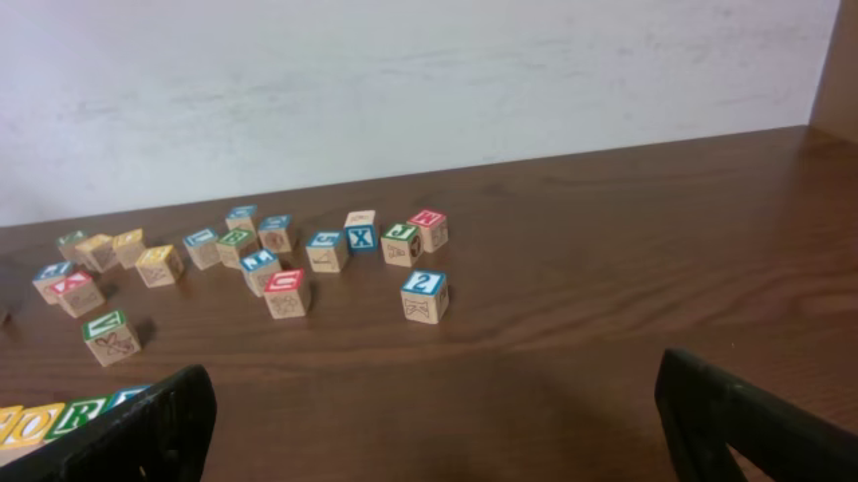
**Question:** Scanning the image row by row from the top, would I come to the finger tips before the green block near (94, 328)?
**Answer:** No

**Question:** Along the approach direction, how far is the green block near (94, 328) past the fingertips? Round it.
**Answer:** 21cm

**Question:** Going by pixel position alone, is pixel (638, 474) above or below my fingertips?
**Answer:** Below

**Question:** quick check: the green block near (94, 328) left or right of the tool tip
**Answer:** Left

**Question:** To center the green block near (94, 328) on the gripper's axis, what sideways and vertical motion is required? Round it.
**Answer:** Left 27cm and down 14cm

